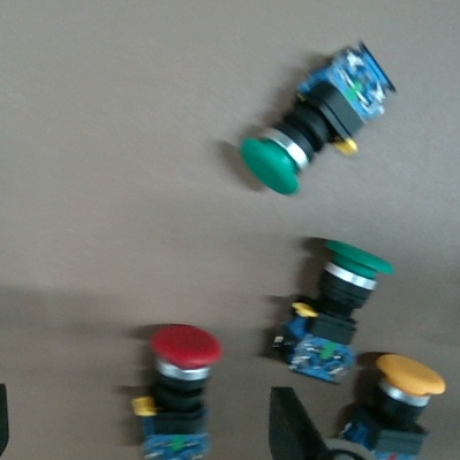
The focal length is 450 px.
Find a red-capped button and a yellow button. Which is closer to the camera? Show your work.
Red-capped button: at (185, 346), depth ≈ 24.2 cm
Yellow button: at (408, 375), depth ≈ 26.6 cm
Compare the depths: 24.2 < 26.6
Closer: red-capped button
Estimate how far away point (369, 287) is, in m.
0.245
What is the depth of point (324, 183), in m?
0.259
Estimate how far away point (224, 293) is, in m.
0.264
